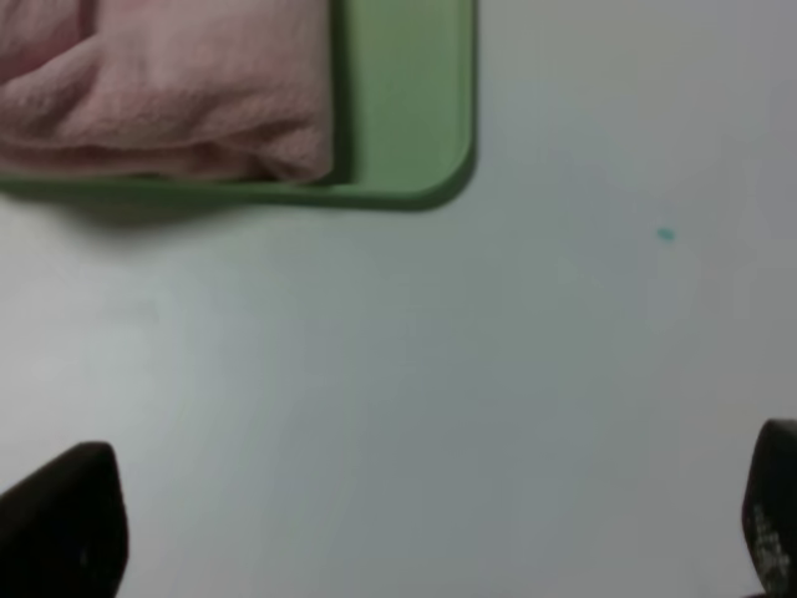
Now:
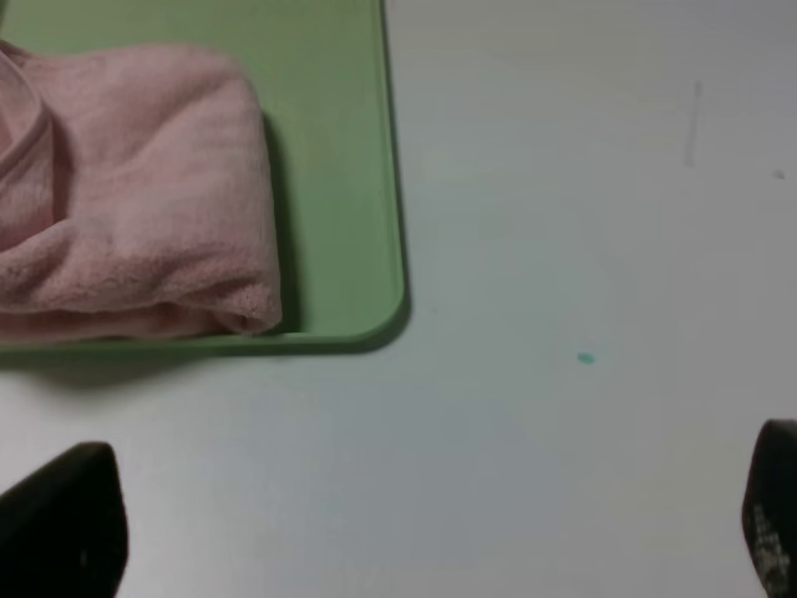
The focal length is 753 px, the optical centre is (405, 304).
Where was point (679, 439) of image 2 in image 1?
[758, 333]
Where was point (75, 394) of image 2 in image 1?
[107, 234]
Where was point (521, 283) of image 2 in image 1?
[603, 142]
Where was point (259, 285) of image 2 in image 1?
[309, 130]
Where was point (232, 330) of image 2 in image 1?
[277, 177]
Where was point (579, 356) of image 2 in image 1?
[659, 231]
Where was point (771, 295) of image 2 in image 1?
out of view
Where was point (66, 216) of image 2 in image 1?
[94, 30]
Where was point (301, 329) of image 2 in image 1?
[353, 180]
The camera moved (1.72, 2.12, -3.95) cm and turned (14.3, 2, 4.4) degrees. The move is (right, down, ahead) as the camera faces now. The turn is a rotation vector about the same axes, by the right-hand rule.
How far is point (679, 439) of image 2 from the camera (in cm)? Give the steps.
Same point in image 1: (758, 333)
Lens distortion: small
Without the rotation = (758, 333) rotated by (-14.3, -2, -4.4) degrees = (747, 497)
Parallax in x = 747 - 679 = 68 px
Pixels from centre = 747 - 405 = 342 px
Depth = (focal length * move right - pixels from centre * move ahead) / parallax = (753 * 1.72 - 342 * (-3.95)) / 68 = (1295.16 - (-1350.9)) / 68 = 2646.06 / 68 = 38.9 cm
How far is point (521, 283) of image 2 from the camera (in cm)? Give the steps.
Same point in image 1: (603, 142)
Lens distortion: small
Without the rotation = (603, 142) rotated by (-14.3, -2, -4.4) degrees = (565, 320)
Parallax in x = 565 - 521 = 44 px
Pixels from centre = 565 - 405 = 160 px
Depth = (focal length * move right - pixels from centre * move ahead) / parallax = (753 * 1.72 - 160 * (-3.95)) / 44 = (1295.16 - (-632)) / 44 = 1927.16 / 44 = 43.8 cm
